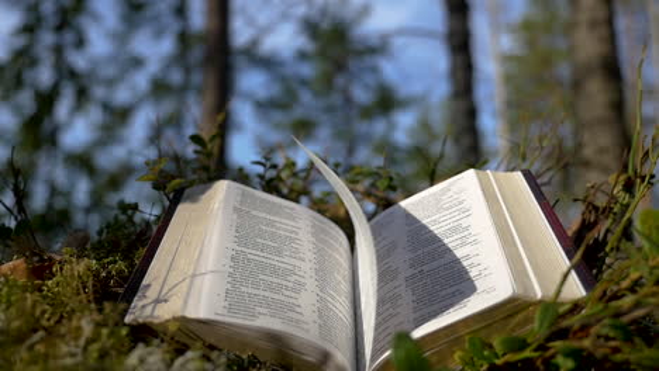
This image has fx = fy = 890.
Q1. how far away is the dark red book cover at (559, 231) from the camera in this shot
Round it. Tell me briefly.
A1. Around 98 centimeters.

